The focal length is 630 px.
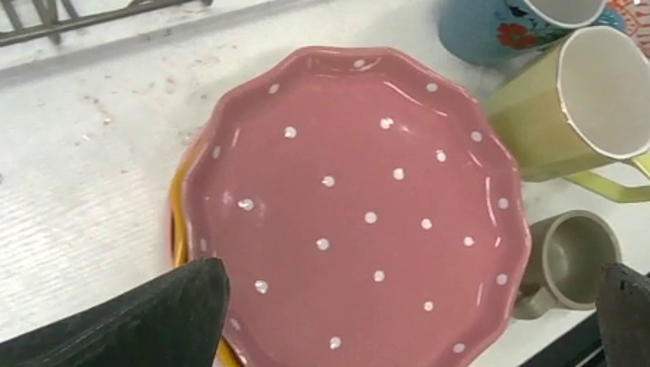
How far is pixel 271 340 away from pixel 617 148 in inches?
8.83

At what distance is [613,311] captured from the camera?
12.6 cm

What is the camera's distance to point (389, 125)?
36.2 centimetres

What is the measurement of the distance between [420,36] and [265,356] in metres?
0.248

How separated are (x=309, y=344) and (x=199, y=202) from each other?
91 mm

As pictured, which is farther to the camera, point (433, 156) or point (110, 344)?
point (433, 156)

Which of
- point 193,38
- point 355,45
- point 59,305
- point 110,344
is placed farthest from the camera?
point 355,45

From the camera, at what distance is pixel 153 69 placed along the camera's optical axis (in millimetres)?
380

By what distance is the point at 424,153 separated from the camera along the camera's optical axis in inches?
14.39

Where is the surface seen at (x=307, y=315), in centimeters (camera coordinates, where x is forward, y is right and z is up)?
(33.0, -0.8, -6.9)

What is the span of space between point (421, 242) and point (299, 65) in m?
0.119

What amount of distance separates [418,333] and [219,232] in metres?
0.121

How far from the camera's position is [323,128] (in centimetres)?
35.1

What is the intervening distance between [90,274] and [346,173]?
144 mm

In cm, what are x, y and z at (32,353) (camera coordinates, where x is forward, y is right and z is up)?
(9.5, -4.1, -2.4)

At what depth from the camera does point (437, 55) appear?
0.443 m

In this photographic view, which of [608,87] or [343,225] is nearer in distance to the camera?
[343,225]

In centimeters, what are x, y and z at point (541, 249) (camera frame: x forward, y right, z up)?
(38.2, 13.8, -4.2)

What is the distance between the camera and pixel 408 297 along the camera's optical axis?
34.7 cm

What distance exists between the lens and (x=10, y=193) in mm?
345

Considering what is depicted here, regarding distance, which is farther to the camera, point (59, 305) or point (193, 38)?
point (193, 38)

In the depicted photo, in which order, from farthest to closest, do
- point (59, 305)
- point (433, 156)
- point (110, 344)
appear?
point (433, 156) > point (59, 305) > point (110, 344)

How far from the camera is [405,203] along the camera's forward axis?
357 mm
